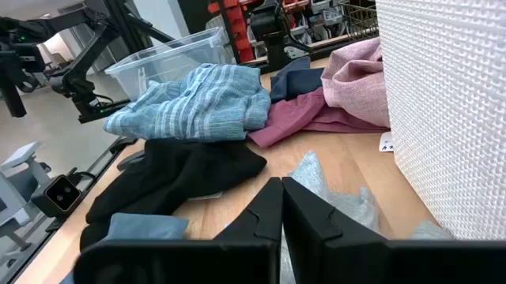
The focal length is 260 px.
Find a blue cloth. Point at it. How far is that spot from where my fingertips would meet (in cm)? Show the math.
Where the fingertips would meet: pixel (278, 186), depth ≈ 10.9 cm
Blue cloth: pixel (132, 226), depth ≈ 28.3 cm
Ahead = object depth - fingertip depth = 28.3 - 10.9 = 17.4 cm
Right of the fingertips ≈ -14.6 cm
Down from the fingertips ≈ 7.4 cm
Distance = √(ahead² + right² + down²) = √(17.4² + (-14.6)² + 7.4²) = 23.9 cm
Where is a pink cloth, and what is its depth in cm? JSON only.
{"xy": [352, 76], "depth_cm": 36.0}
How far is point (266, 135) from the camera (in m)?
0.39
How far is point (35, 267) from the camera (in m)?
0.30
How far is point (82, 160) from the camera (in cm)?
240.9
